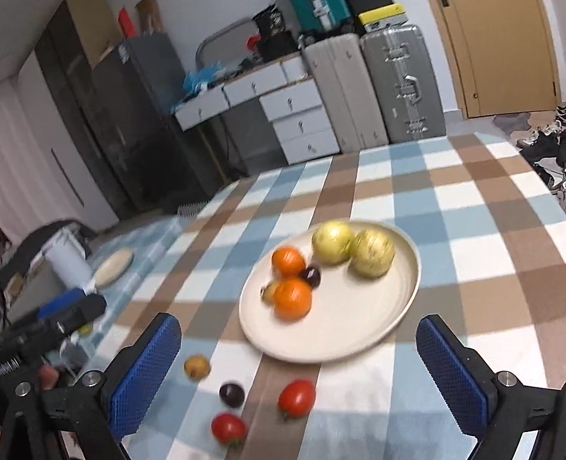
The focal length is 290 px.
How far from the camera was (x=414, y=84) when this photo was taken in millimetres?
1272

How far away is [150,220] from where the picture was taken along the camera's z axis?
238.2cm

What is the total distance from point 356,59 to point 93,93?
82.57 inches

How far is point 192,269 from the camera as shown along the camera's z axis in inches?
18.71

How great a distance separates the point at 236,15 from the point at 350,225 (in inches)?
83.44

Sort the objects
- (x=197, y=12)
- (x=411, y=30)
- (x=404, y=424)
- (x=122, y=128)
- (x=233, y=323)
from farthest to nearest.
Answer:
(x=122, y=128) → (x=197, y=12) → (x=411, y=30) → (x=233, y=323) → (x=404, y=424)

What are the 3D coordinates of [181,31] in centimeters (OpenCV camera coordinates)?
(-85.7, -162.5, 182.4)

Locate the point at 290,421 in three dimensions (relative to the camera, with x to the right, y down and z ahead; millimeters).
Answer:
(4, 160, 201)

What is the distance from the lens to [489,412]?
49 millimetres

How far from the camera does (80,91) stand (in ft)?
6.10

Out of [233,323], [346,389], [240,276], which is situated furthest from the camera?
[240,276]

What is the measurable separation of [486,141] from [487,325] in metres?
0.42

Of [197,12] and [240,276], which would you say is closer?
[240,276]

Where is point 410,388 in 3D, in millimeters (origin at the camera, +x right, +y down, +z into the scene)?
(99, 125, 184)

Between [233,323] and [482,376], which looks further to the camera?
[233,323]

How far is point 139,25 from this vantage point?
1.76 m

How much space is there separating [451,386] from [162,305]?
1.430 feet

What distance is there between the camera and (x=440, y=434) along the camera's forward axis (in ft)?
0.47

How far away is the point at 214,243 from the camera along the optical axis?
52.2cm

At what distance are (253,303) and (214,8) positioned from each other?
2.29 m

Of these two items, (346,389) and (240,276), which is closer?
(346,389)

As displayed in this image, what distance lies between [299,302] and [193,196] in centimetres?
209.6

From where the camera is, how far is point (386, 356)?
0.22 metres
